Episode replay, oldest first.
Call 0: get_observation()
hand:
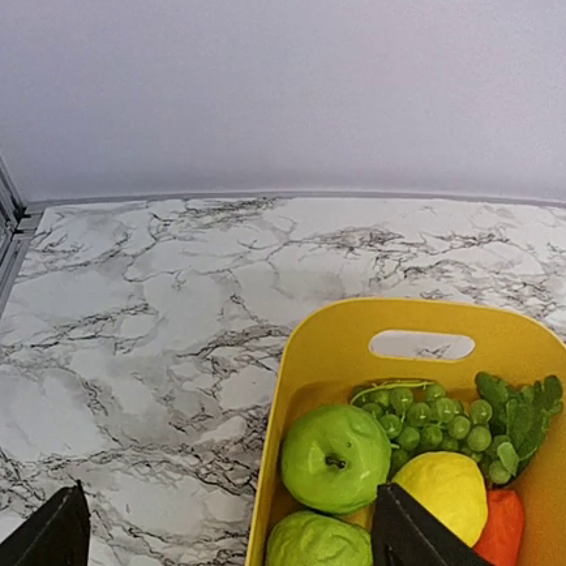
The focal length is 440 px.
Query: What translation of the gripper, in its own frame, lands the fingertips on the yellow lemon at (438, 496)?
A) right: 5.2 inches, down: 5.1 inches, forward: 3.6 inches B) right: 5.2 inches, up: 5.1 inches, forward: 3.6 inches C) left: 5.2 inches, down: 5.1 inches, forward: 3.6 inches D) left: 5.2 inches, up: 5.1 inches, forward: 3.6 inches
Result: A
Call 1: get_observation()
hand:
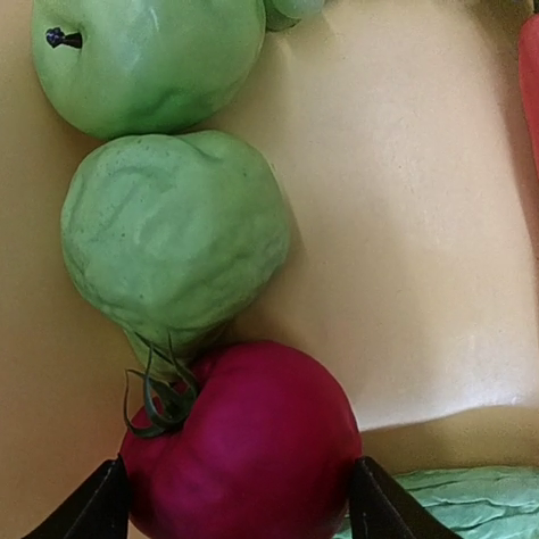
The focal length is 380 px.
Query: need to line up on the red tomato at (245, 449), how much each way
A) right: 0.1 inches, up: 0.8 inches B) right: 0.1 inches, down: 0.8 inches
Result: A
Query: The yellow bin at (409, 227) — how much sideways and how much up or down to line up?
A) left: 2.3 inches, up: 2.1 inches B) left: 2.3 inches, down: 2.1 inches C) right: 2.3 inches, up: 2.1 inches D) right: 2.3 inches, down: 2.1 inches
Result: C
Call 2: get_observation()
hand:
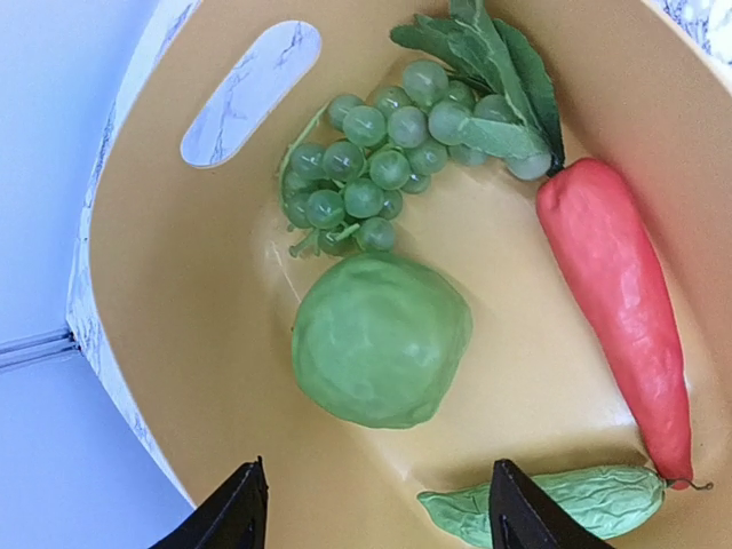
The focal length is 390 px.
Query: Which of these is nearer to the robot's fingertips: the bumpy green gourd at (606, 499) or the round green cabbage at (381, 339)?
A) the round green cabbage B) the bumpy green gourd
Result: A
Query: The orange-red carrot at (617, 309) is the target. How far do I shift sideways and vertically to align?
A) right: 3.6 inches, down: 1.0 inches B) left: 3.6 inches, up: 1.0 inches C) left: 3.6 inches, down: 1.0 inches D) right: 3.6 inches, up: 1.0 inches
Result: D
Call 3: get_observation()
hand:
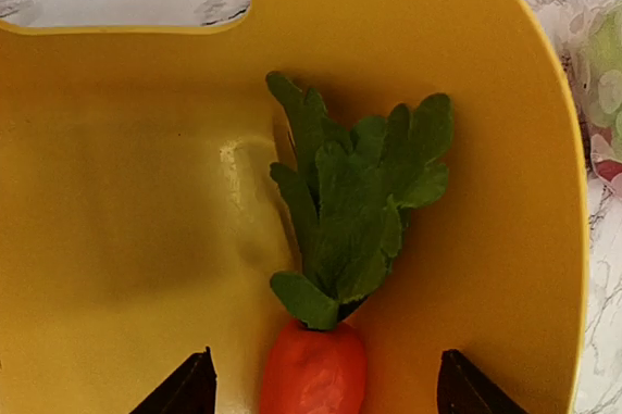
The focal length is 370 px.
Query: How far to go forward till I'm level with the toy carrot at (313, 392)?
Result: 0.5 inches
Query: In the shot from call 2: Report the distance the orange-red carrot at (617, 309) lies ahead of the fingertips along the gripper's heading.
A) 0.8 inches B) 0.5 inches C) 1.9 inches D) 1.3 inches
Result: C
